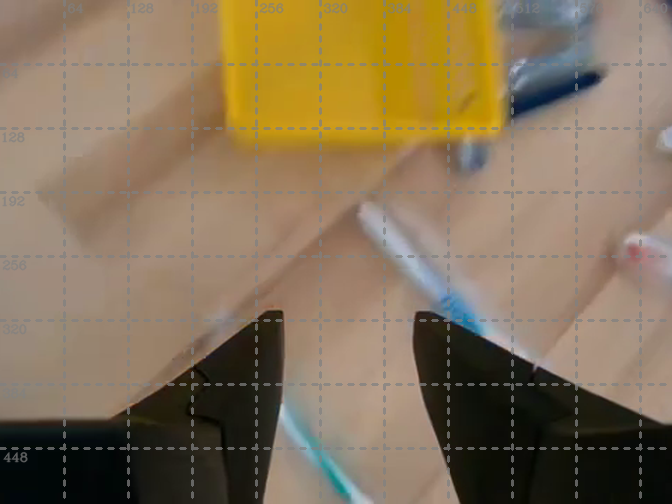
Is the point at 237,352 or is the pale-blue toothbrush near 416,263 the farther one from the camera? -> the pale-blue toothbrush near 416,263
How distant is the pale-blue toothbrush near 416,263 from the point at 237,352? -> 15.4 centimeters
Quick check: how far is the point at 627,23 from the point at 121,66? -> 28.1 centimeters
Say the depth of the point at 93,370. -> 17.3 centimeters
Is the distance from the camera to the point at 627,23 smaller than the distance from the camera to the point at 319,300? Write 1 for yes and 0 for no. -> 0
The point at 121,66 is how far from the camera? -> 17.8 centimeters
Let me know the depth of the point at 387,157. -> 21.9 centimeters
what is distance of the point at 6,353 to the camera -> 16.3 centimeters
